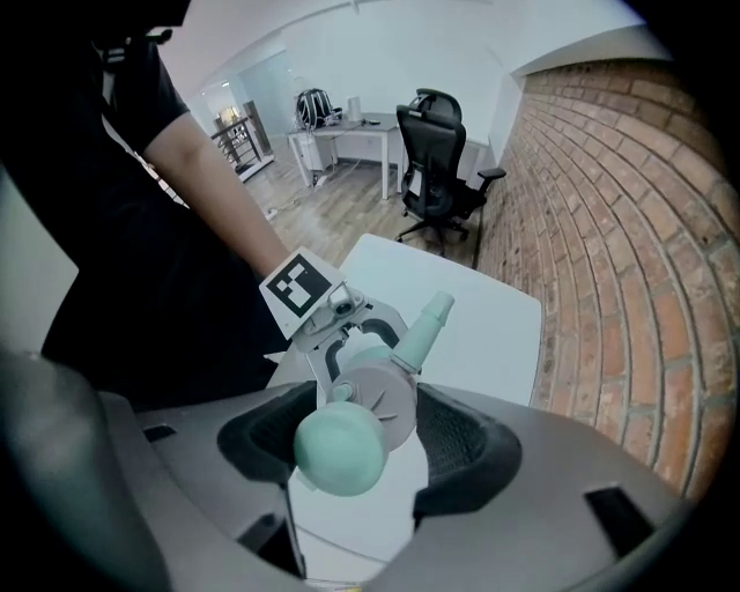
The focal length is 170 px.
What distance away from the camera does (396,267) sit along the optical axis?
1.559 ft

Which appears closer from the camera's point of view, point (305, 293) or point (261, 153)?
point (305, 293)

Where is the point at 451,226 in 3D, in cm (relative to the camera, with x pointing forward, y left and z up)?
(135.6, -74.7, 64.3)

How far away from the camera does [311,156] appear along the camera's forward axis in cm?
201.1

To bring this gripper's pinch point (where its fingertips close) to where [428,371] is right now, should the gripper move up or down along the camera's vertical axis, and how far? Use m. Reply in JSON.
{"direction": "down", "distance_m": 0.104}

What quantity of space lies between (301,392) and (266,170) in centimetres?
394.6

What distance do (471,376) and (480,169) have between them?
1.806m

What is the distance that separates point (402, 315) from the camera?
0.417 metres

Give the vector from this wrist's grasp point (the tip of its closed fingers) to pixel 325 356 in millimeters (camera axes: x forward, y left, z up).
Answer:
(93, 40, -14)

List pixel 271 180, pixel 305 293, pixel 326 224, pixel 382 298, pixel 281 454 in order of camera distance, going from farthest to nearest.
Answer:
pixel 271 180, pixel 326 224, pixel 382 298, pixel 305 293, pixel 281 454

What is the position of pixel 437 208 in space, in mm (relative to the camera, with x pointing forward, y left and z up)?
(1016, -473, 598)

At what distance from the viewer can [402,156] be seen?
145.6 centimetres

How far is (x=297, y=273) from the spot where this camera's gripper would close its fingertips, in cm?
12.8

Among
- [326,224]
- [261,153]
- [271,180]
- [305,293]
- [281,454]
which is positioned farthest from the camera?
[261,153]

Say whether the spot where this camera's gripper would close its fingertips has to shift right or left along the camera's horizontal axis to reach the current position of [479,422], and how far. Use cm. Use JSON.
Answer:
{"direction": "right", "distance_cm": 4.3}

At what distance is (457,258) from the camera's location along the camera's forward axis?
1.353 m

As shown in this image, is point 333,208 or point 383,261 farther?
point 333,208

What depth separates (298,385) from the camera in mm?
84

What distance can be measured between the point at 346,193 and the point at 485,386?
7.289ft

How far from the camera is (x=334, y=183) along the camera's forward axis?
2043 mm

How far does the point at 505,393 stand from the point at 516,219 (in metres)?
0.912

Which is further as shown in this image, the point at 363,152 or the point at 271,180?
the point at 271,180

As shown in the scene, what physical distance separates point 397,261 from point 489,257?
90.1cm

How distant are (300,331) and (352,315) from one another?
0.212 ft

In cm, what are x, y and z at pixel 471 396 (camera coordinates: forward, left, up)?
(6.2, -4.5, -4.0)

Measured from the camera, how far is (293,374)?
369 millimetres

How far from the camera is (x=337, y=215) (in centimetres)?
173.7
